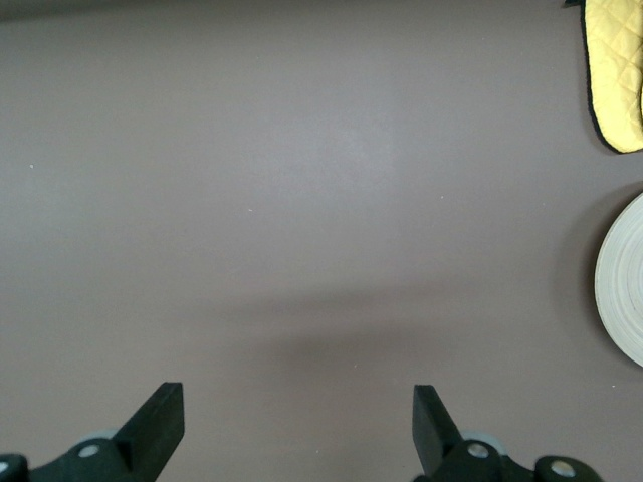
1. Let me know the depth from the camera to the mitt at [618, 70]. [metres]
~0.520 meters
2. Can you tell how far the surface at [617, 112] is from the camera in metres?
~0.524 meters
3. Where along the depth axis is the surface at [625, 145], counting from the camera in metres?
~0.530 meters
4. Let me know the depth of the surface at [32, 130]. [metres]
~0.572 meters
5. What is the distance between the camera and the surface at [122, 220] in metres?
~0.579 meters
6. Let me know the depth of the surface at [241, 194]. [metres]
~0.568 meters
